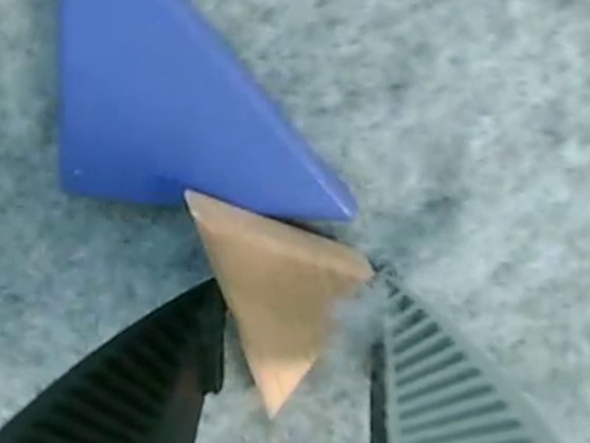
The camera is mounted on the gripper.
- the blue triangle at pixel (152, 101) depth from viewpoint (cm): 10.8
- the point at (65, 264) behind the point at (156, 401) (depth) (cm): 2.4
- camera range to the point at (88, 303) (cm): 12.7
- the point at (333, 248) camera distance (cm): 11.8
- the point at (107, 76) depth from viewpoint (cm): 10.7
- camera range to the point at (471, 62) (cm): 11.0
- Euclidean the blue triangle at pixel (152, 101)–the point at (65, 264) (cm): 3.6
